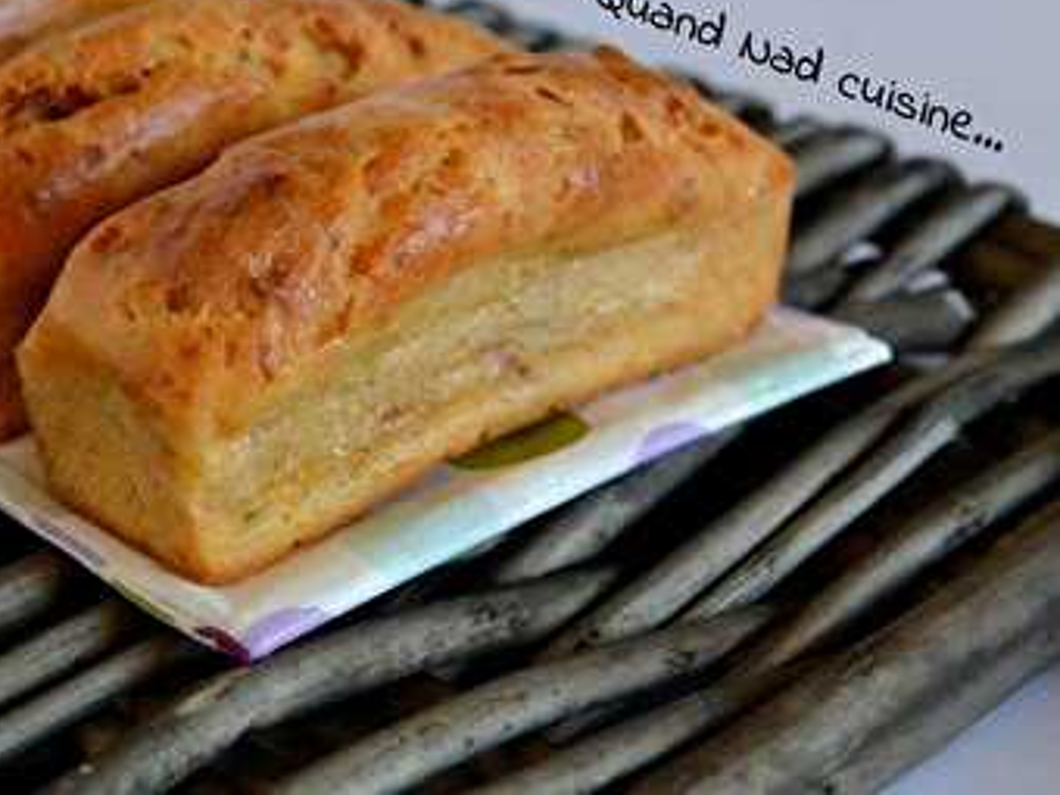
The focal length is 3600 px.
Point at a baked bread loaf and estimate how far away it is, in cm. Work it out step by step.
Position in the image: (394, 300)
Edge pixels: (38, 444), (768, 144)
Span in pixels = √((768 - 38)² + (444 - 144)²) = 789 px
Actual span ≈ 9.2 cm
Depth = focal length · actual span / span in pixels = 3600 · 9.2 / 789 = 42.0 cm
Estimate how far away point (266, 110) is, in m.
0.453
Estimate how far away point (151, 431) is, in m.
0.408
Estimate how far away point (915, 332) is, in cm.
48.7
